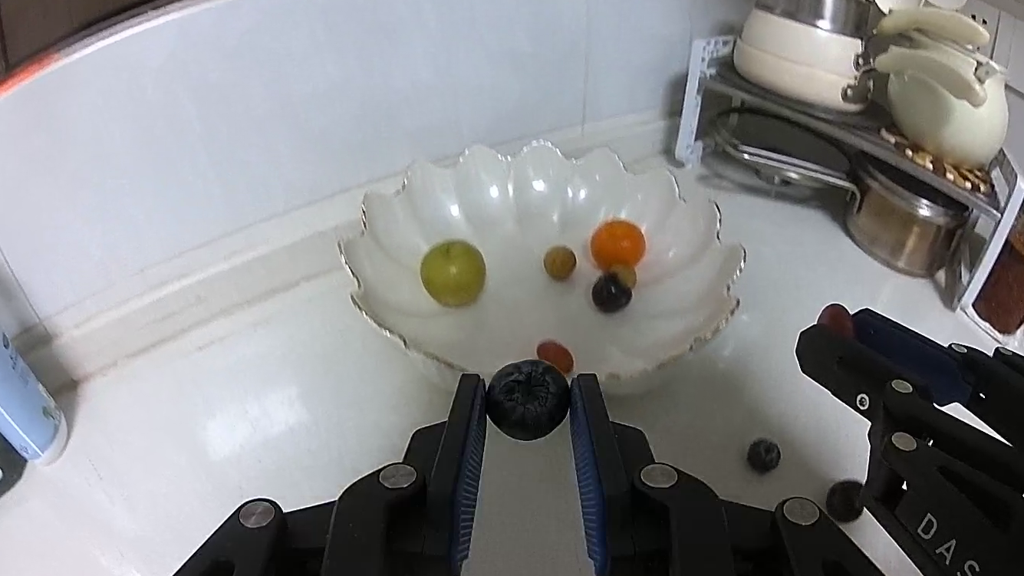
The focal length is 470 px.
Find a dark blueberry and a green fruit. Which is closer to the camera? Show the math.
Dark blueberry: at (527, 408), depth ≈ 11.1 cm
Green fruit: at (454, 272), depth ≈ 32.8 cm
Compare the depths: 11.1 < 32.8
Answer: dark blueberry
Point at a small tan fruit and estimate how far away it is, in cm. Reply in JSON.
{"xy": [560, 261], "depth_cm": 36.9}
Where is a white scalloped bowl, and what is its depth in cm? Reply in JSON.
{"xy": [694, 215], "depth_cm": 36.9}
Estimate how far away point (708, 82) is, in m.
0.478
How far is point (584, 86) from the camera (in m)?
0.487
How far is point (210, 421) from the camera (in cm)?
26.2
